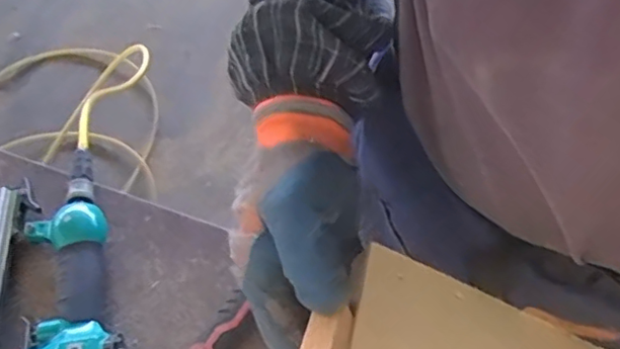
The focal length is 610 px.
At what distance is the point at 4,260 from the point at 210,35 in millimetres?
1318

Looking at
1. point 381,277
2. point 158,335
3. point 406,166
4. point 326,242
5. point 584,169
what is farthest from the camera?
point 158,335

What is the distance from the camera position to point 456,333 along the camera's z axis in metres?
0.365

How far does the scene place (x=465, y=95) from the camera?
30.7cm

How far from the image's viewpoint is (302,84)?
1.213 ft

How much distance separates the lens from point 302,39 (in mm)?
367

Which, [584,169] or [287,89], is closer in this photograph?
[584,169]

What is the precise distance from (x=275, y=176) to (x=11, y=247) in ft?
1.203

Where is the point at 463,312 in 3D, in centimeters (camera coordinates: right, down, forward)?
(9.6, 8.6, 37.8)

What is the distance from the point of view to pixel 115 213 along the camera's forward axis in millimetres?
609

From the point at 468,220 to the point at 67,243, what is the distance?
37.1 cm

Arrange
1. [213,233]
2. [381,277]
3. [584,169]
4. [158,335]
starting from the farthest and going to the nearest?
1. [213,233]
2. [158,335]
3. [381,277]
4. [584,169]

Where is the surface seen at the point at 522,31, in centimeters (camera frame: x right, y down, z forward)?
(8.8, -5.9, 25.4)

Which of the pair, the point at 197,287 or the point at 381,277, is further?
the point at 197,287

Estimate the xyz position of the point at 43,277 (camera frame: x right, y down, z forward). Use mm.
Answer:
(-257, 100, 580)

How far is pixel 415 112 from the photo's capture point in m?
0.373

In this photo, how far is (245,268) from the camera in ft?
1.156

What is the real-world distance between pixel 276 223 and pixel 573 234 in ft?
0.506

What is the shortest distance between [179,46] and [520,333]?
152.1 centimetres

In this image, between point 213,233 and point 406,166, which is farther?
point 213,233

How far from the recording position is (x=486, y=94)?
29.2 centimetres

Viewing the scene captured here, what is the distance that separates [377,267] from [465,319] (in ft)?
0.215

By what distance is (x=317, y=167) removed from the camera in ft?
1.133
